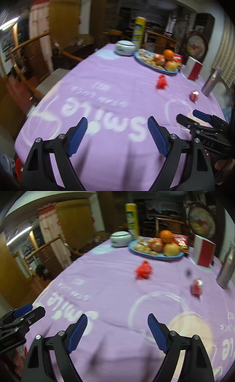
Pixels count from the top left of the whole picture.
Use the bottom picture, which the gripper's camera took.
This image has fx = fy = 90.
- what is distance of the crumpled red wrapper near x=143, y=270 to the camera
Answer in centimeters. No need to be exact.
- 26 cm
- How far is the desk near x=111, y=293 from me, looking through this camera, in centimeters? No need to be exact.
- 26 cm
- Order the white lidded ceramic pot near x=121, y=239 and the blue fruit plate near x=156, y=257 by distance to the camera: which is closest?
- the blue fruit plate
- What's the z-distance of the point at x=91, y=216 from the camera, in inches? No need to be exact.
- 70 in
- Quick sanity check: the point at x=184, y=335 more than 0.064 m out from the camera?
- yes
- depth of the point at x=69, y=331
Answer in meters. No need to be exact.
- 0.07 m
